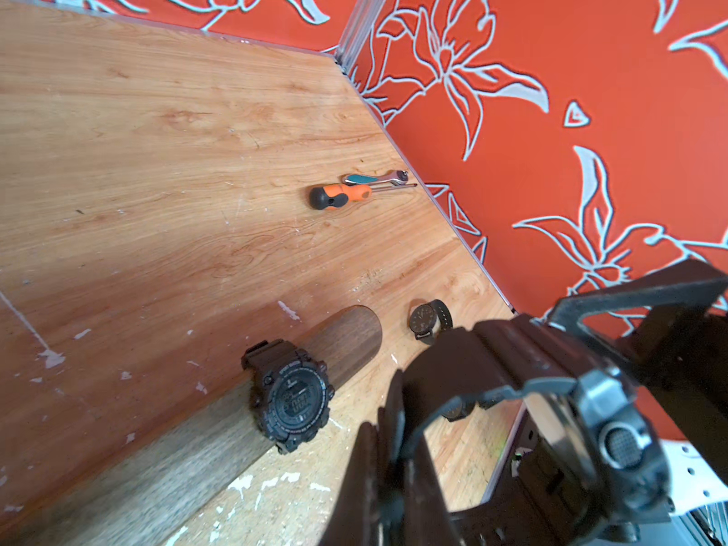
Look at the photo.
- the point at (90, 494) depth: 0.16 meters
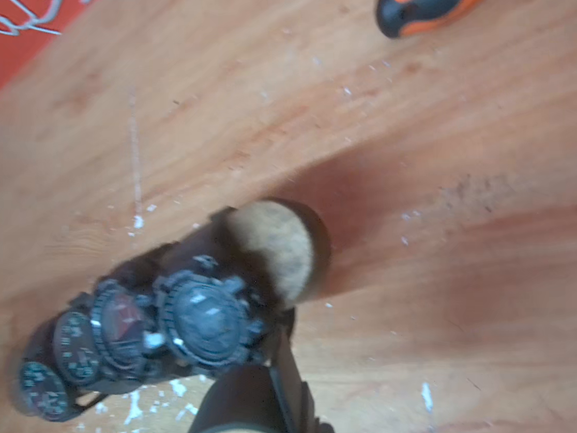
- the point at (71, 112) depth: 0.51 meters
